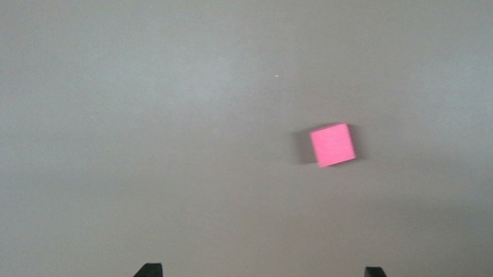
please estimate depth for the pink cube
Answer in m.
=> 0.559 m
the pink cube, width
Answer in m.
=> 0.061 m
